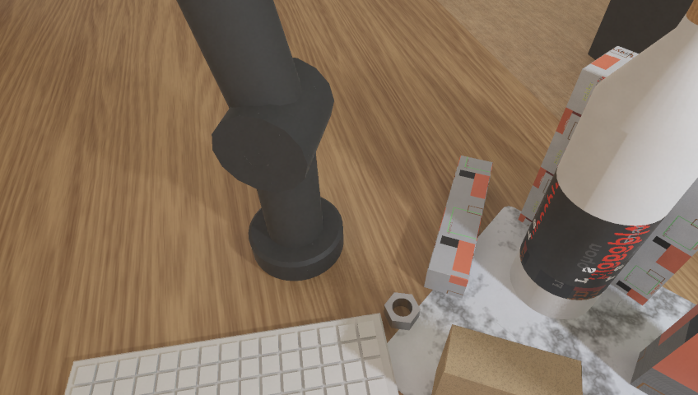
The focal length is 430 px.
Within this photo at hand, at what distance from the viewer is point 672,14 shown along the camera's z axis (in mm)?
1849

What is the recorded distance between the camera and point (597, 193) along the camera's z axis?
1.054 ft

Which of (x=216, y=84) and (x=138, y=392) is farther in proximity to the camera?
(x=216, y=84)

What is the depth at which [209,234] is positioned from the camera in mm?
527

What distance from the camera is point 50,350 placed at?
1.416ft

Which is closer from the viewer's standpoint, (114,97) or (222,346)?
(222,346)

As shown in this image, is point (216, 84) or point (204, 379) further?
point (216, 84)

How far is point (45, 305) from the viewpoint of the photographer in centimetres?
46.5

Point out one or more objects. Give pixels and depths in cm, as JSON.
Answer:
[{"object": "box", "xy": [459, 228], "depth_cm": 47.7}, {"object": "nut", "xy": [403, 302], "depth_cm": 44.9}]

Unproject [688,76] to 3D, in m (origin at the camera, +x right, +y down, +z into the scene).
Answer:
(0.205, -0.073, 0.258)

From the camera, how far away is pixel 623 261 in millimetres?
367

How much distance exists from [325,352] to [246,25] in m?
0.292

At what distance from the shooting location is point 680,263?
39.4 cm

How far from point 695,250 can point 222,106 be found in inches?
25.28

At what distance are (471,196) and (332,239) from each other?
17.4 centimetres

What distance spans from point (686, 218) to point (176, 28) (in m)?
0.920

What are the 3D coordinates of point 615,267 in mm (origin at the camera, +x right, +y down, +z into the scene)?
(231, 60, 372)

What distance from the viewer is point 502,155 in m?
0.612
